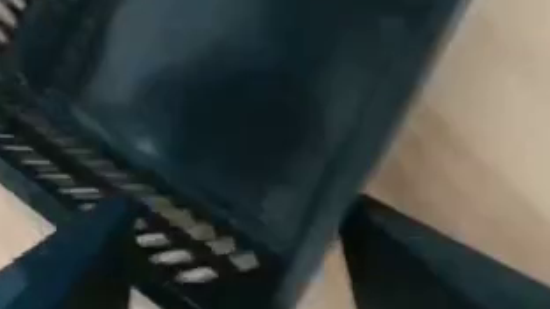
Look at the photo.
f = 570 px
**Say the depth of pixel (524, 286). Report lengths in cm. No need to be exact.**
Approximately 7 cm.

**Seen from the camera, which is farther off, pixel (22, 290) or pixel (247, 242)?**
Pixel (247, 242) lies farther out.

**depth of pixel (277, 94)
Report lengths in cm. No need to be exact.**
About 16 cm from the camera.

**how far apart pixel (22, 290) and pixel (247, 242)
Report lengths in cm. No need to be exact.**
It's about 9 cm.

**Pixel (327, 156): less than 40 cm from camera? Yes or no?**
yes

